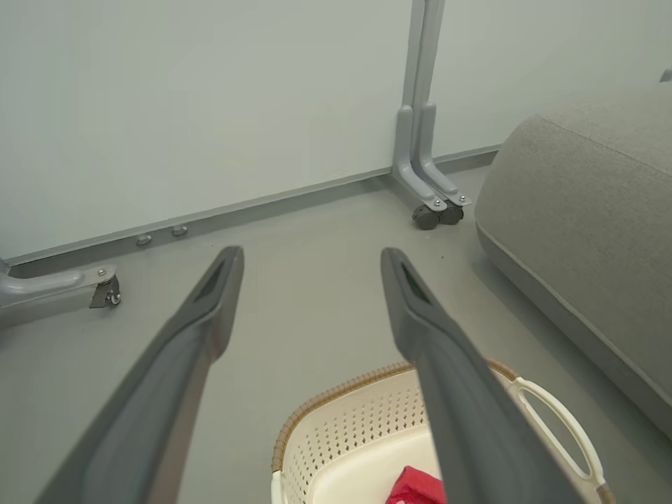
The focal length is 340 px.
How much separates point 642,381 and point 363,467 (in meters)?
0.378

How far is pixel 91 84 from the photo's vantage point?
53.5 centimetres

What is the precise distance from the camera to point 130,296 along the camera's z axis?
691 millimetres

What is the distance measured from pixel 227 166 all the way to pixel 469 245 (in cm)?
57.3

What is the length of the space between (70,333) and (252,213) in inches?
19.01

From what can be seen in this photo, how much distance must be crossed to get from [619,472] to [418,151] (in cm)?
71.8

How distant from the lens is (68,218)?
65.5 cm

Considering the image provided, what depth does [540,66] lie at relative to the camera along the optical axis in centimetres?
90.9

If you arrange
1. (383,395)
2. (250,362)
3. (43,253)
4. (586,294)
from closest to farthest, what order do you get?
(383,395) → (586,294) → (250,362) → (43,253)

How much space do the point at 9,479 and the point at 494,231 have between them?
0.867m

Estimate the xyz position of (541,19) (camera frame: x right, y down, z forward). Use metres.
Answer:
(0.486, -0.551, 0.819)

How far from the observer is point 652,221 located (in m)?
0.415

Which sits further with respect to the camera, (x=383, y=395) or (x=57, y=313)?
(x=57, y=313)

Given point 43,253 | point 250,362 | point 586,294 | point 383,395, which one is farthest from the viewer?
point 43,253

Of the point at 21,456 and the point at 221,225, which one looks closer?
the point at 21,456

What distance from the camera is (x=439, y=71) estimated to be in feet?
2.635

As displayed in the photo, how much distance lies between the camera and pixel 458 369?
0.073 m

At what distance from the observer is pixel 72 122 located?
55.5cm

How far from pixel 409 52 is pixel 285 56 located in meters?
0.284

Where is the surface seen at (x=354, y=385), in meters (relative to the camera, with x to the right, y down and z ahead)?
(0.021, 0.155, 0.408)

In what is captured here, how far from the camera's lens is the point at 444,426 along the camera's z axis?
0.227 feet

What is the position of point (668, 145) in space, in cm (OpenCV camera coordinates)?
(40.2, -12.9, 43.1)
